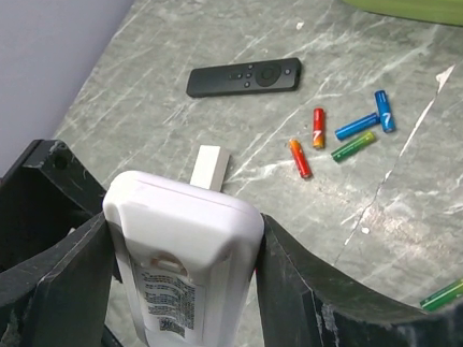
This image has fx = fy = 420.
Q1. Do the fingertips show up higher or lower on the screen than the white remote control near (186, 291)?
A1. Higher.

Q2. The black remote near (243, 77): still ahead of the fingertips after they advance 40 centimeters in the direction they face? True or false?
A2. False.

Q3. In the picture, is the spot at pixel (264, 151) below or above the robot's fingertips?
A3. Above.

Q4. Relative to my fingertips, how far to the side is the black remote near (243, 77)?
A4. Right by 5.6 centimeters.

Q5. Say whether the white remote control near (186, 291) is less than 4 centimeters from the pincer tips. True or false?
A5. True.

